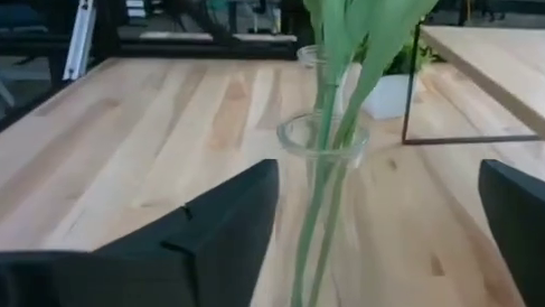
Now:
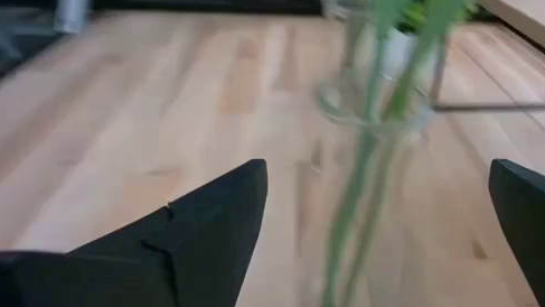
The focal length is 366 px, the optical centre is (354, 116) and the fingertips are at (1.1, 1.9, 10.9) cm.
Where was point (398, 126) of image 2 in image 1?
[346, 153]
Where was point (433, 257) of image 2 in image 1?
[395, 273]
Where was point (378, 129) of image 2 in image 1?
[331, 156]
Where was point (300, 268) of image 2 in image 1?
[275, 286]
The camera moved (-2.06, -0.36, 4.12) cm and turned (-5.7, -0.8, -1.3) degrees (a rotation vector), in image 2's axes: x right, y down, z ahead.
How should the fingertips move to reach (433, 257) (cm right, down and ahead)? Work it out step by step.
Same point in image 1: (395, 273)
Lens distortion: small
With the camera's turn undone = (395, 273) rotated by (5.7, 0.8, 1.3) degrees = (396, 233)
Shift in x = 396 - 433 = -37 px
Pixels from centre = 396 - 354 = 42 px
Depth = (focal length * move right - pixels from centre * move ahead) / shift = (366 * (-2.06) - 42 * 4.12) / (-37) = (-753.96 - 173.04) / (-37) = -927 / (-37) = 25.1 cm
Right of the camera = (x - centre x) * depth / focal length = (433 - 354) * 25.1 / 366 = 5.4 cm
Down from the camera = (y - centre y) * depth / focal length = (257 - 116) * 25.1 / 366 = 9.7 cm
Offset = (right, down, depth) - fingertips = (5.4, 9.7, 25.1) - (1.1, 1.9, 10.9) = (4.3, 7.8, 14.2) cm
Is that point where the fingertips would close? no
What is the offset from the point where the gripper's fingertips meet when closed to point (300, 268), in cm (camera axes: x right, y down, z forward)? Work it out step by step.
Same point in image 1: (275, 286)
Lens distortion: small
With the camera's turn undone = (275, 286) rotated by (5.7, 0.8, 1.3) degrees = (280, 241)
Shift in y = 241 - 268 = -27 px
Pixels from centre = 241 - 116 = 125 px
Depth = (focal length * move down - pixels from centre * move ahead) / shift = (366 * (-0.36) - 125 * 4.12) / (-27) = (-131.76 - 515) / (-27) = -646.76 / (-27) = 24.0 cm
Right of the camera = (x - centre x) * depth / focal length = (300 - 354) * 24.0 / 366 = -3.5 cm
Down from the camera = (y - centre y) * depth / focal length = (268 - 116) * 24.0 / 366 = 10.0 cm
Offset = (right, down, depth) - fingertips = (-3.5, 10.0, 24.0) - (1.1, 1.9, 10.9) = (-4.6, 8.1, 13.1) cm
Is that point where the fingertips would close? no
